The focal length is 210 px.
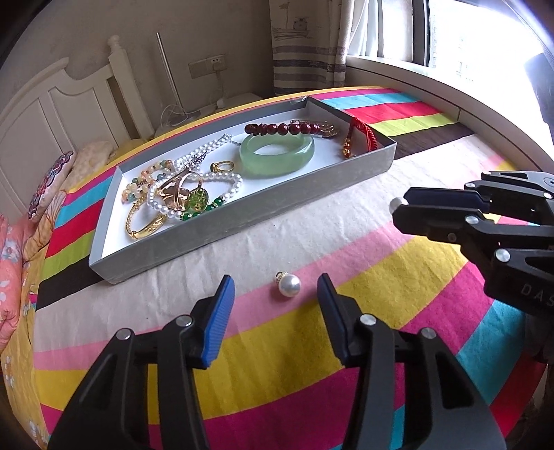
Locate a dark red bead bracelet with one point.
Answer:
(282, 129)

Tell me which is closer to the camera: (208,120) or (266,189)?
(266,189)

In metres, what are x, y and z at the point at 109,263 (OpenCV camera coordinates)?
(-0.128, 0.028, 0.126)

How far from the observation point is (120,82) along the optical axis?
1.936 feet

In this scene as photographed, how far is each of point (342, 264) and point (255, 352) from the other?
79 millimetres

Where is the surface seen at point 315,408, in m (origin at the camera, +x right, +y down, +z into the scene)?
(0.022, 0.097, 0.082)

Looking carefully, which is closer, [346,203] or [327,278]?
[327,278]

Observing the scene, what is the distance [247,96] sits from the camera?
892 millimetres

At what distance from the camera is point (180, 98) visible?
82.7 cm

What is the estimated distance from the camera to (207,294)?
5.32 inches

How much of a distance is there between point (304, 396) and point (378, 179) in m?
0.189

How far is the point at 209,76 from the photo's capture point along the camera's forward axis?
812mm

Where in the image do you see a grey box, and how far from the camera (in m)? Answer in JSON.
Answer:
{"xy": [242, 225], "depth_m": 0.161}

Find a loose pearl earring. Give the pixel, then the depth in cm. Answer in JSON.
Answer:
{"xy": [289, 285], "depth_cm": 12.2}

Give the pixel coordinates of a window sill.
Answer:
[433, 80]

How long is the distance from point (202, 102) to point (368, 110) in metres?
0.893

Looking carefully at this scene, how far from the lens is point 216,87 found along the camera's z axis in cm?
86.6

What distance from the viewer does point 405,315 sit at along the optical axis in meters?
0.107

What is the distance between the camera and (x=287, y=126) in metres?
0.201

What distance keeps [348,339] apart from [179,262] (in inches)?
5.29

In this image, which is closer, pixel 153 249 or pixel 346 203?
pixel 153 249

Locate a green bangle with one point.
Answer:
(277, 154)
